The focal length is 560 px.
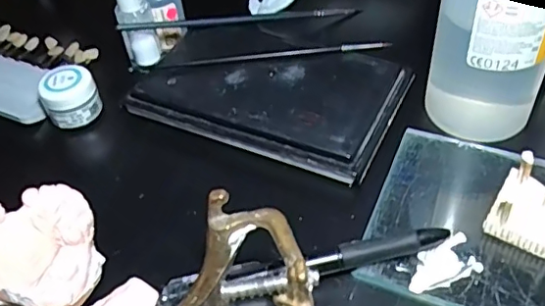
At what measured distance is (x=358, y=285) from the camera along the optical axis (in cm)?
26.4

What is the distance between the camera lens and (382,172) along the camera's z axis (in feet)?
0.999

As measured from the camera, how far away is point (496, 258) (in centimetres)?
26.2

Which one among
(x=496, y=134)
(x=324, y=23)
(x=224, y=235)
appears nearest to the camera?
(x=224, y=235)

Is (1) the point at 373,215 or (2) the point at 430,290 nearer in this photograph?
(2) the point at 430,290

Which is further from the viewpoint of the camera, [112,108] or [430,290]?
[112,108]

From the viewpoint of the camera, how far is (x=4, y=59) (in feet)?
1.317

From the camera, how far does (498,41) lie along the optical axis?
267mm

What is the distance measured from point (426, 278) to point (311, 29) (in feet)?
0.683

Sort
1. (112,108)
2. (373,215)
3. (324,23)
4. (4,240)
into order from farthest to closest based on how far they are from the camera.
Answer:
(324,23)
(112,108)
(373,215)
(4,240)

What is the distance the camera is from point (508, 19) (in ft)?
0.845

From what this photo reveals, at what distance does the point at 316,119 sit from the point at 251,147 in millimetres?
40

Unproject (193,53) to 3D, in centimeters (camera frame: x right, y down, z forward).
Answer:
(-5.2, -6.6, 37.1)

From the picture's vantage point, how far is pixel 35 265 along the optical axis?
250 mm

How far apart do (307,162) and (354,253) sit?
2.47 inches

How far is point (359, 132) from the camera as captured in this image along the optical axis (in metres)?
0.305

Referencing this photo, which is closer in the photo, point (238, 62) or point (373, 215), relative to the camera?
point (373, 215)

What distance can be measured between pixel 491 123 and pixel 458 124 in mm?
18

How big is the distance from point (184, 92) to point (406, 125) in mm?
132

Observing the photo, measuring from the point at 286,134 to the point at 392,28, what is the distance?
0.201 m

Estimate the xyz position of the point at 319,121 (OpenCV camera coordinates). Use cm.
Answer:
(2.6, -1.8, 31.2)

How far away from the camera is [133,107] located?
0.349m

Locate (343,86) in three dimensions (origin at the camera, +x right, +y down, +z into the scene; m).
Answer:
(0.042, -0.039, 0.330)
